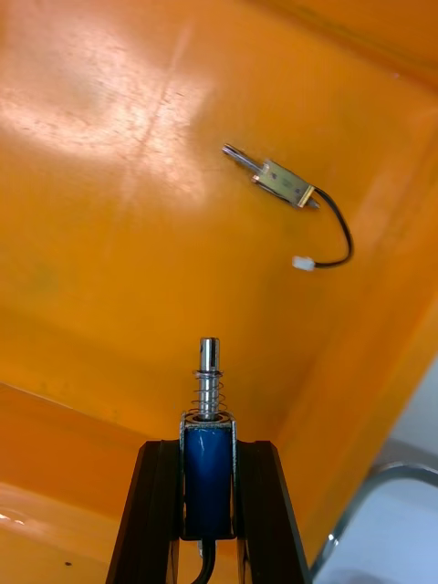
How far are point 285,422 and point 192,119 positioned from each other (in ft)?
0.661

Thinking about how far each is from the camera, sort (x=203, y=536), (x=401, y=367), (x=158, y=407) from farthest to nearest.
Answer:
(x=158, y=407), (x=401, y=367), (x=203, y=536)

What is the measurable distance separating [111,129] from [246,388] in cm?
18.1

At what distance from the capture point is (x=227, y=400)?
0.242 metres

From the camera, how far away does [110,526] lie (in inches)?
7.37

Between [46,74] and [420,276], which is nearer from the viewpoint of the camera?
[420,276]

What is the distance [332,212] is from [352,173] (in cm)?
2.4

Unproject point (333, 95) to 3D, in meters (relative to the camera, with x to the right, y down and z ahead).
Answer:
(0.069, -0.105, 0.198)

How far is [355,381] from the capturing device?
18.8cm

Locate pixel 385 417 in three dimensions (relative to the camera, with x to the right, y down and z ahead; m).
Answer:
(0.084, 0.064, 0.170)

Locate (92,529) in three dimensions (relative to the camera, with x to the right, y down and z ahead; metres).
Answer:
(-0.062, 0.131, 0.188)

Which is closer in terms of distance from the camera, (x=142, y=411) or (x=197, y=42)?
(x=197, y=42)

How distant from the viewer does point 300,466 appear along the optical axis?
207 millimetres

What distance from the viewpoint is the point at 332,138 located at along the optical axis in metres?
0.203

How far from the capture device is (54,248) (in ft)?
0.718

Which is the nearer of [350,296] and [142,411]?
[350,296]

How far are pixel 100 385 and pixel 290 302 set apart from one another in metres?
0.137

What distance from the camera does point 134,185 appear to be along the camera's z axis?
0.689 ft

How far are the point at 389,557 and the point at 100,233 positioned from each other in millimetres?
319

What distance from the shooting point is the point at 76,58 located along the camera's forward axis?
0.637 ft

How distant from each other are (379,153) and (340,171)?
23 mm

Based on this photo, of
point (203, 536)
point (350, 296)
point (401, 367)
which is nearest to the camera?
point (203, 536)

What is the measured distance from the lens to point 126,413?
9.65 inches
